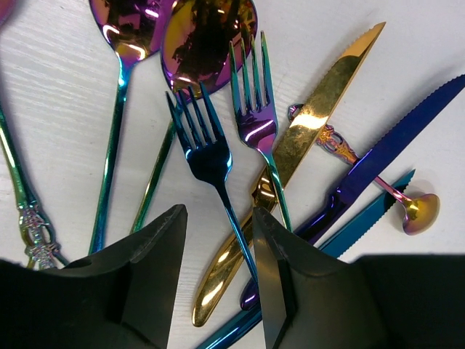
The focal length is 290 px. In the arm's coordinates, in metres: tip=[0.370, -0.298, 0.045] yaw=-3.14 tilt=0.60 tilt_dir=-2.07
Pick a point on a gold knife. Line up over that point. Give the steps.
Gold knife: at (309, 134)
Where the gripper would land: (209, 196)
Gap right in the picture ≈ 0.058 m
Gap up in the picture ≈ 0.035 m
Picture right, in the arm's axes = (cos(yaw), sin(yaw)) = (cos(-3.14), sin(-3.14)) = (-1.000, -0.002)
Picture up, in the arm's axes = (-sin(yaw), cos(yaw)) = (0.002, -1.000)
Move = gap right × picture right + gap up × picture up = 0.058 × (-1.000, -0.002) + 0.035 × (0.002, -1.000) = (-0.058, -0.035) m
Goal = tip + move = (0.370, -0.298) + (-0.058, -0.035) = (0.312, -0.333) m
Length of the move = √((-0.058)² + (-0.035)²) = 0.068 m
Lined up before moving (within 0.02 m)? 0.068 ≥ 0.02, so no
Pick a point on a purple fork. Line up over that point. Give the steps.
Purple fork: at (255, 123)
Where the gripper would land: (209, 196)
Gap right in the picture ≈ 0.025 m
Gap up in the picture ≈ 0.042 m
Picture right, in the arm's axes = (cos(yaw), sin(yaw)) = (cos(-3.14), sin(-3.14)) = (-1.000, -0.002)
Picture up, in the arm's axes = (-sin(yaw), cos(yaw)) = (0.002, -1.000)
Move = gap right × picture right + gap up × picture up = 0.025 × (-1.000, -0.002) + 0.042 × (0.002, -1.000) = (-0.025, -0.042) m
Goal = tip + move = (0.370, -0.298) + (-0.025, -0.042) = (0.345, -0.340) m
Length of the move = √((-0.025)² + (-0.042)²) = 0.049 m
Lined up before moving (within 0.02 m)? 0.049 ≥ 0.02, so no
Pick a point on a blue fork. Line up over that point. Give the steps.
Blue fork: at (206, 154)
Where the gripper would land: (209, 196)
Gap right in the picture ≈ -0.003 m
Gap up in the picture ≈ 0.029 m
Picture right, in the arm's axes = (cos(yaw), sin(yaw)) = (cos(-3.14), sin(-3.14)) = (-1.000, -0.002)
Picture up, in the arm's axes = (-sin(yaw), cos(yaw)) = (0.002, -1.000)
Move = gap right × picture right + gap up × picture up = -0.003 × (-1.000, -0.002) + 0.029 × (0.002, -1.000) = (0.003, -0.029) m
Goal = tip + move = (0.370, -0.298) + (0.003, -0.029) = (0.373, -0.327) m
Length of the move = √(0.003² + (-0.029)²) = 0.029 m
Lined up before moving (within 0.02 m)? 0.029 ≥ 0.02, so no
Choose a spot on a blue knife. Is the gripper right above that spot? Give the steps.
Blue knife: at (396, 142)
Where the gripper would land: (209, 196)
Gap right in the picture ≈ 0.118 m
Gap up in the picture ≈ 0.028 m
Picture right, in the arm's axes = (cos(yaw), sin(yaw)) = (cos(-3.14), sin(-3.14)) = (-1.000, -0.002)
Picture up, in the arm's axes = (-sin(yaw), cos(yaw)) = (0.002, -1.000)
Move = gap right × picture right + gap up × picture up = 0.118 × (-1.000, -0.002) + 0.028 × (0.002, -1.000) = (-0.118, -0.028) m
Goal = tip + move = (0.370, -0.298) + (-0.118, -0.028) = (0.252, -0.326) m
Length of the move = √((-0.118)² + (-0.028)²) = 0.121 m
Lined up (within 0.02 m)? 0.121 ≥ 0.02, so no
